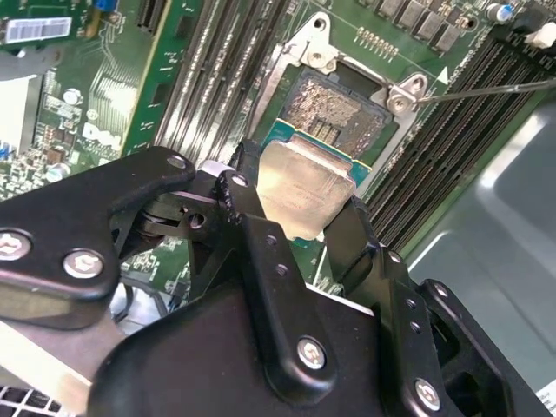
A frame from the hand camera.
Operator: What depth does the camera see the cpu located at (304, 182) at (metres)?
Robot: 0.141m
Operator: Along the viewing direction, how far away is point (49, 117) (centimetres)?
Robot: 17.5cm
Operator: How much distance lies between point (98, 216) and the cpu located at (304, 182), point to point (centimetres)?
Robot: 8.6cm
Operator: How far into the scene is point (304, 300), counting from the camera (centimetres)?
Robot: 7.3cm
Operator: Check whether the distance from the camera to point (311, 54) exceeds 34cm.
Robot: no
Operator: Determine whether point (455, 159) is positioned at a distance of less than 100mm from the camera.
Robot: no
